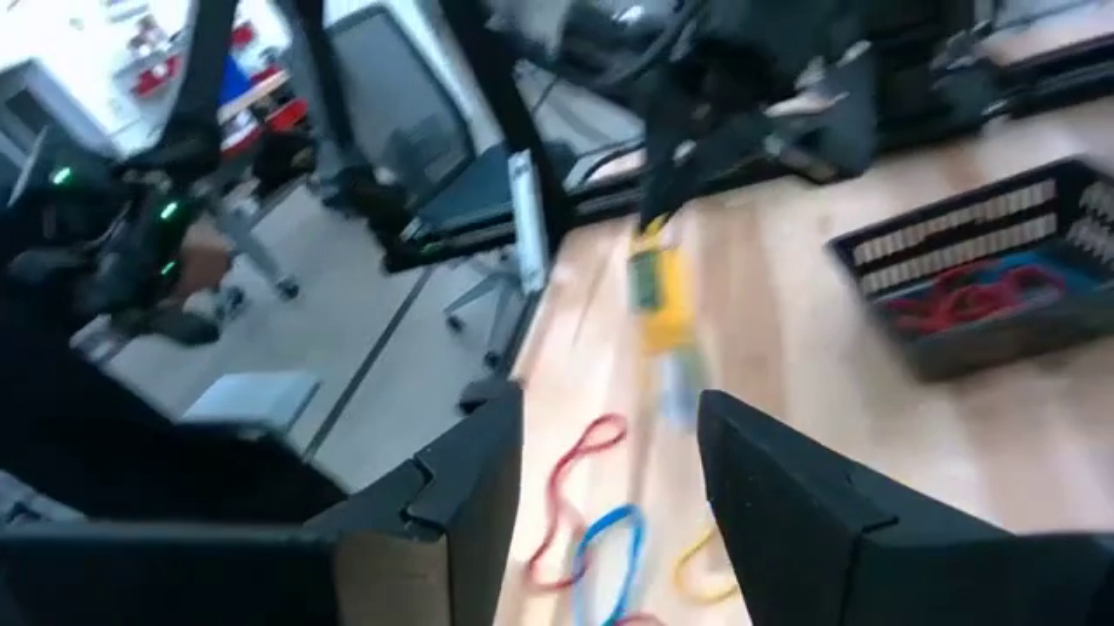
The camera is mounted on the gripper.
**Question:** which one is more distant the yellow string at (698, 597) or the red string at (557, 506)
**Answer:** the red string

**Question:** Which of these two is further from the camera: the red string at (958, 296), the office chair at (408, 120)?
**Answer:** the office chair

